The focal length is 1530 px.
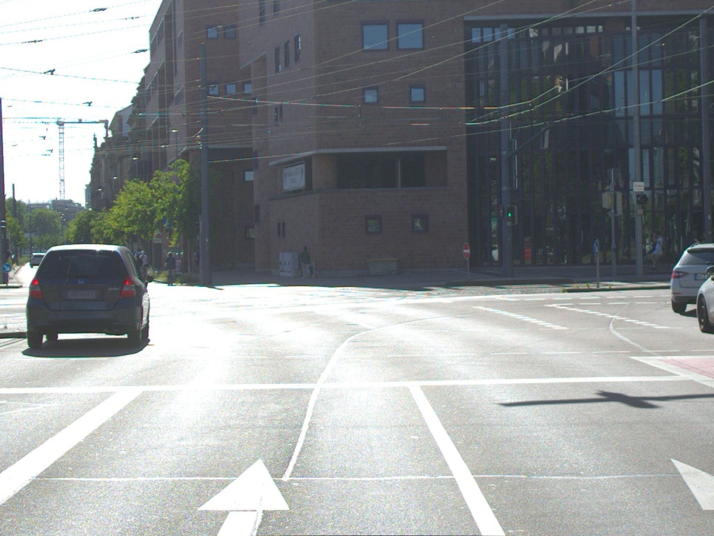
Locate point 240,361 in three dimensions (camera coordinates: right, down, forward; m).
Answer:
(-1.49, 1.19, 19.63)

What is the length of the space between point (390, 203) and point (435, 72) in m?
7.07

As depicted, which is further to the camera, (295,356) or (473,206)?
(473,206)

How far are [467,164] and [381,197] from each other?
4.72 metres

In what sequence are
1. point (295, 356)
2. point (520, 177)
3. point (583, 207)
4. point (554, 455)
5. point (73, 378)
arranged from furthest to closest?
1. point (583, 207)
2. point (520, 177)
3. point (295, 356)
4. point (73, 378)
5. point (554, 455)

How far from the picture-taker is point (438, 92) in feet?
258

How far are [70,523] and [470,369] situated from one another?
392 inches

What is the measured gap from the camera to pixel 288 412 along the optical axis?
13.6 m

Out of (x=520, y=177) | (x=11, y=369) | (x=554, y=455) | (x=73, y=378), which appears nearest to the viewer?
(x=554, y=455)

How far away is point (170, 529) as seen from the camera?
26.7ft

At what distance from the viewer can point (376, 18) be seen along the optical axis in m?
78.7

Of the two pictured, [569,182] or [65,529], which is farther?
[569,182]

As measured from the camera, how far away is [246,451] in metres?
11.1

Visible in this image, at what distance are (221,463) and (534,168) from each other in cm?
6796

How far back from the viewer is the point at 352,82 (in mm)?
78747

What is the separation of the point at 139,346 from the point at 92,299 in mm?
1067

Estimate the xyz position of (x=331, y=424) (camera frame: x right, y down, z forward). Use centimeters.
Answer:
(-21, 130, 1280)

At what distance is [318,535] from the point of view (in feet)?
26.3

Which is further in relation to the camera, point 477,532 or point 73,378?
point 73,378

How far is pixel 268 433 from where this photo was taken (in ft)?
39.8

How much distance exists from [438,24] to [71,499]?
233 ft

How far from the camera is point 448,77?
7854 cm

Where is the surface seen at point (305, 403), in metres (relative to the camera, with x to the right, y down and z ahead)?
(-0.47, 1.25, 14.28)
